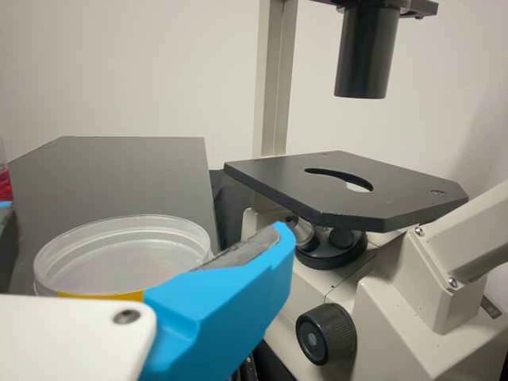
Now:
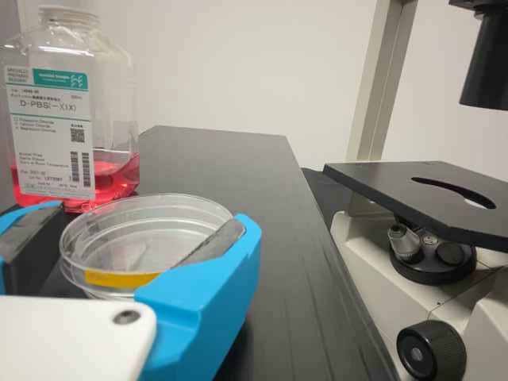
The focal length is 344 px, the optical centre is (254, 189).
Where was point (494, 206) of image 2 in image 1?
[372, 188]
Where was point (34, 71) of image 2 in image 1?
out of view
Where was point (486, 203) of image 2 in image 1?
[367, 186]
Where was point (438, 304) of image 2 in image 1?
[332, 287]
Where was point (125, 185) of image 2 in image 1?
out of view
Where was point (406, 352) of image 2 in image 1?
[304, 337]
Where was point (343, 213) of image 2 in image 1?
[250, 209]
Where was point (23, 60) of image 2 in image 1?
out of view
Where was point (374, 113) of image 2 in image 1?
[271, 109]
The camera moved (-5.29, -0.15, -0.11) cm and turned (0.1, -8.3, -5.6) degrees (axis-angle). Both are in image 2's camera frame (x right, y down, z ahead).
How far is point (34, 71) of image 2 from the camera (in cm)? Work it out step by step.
In image 1: out of view, so can't triangulate
Depth by eye: about 22.6 cm
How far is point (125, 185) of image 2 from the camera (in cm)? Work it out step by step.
In image 1: out of view, so can't triangulate
Depth by eye: about 29.0 cm
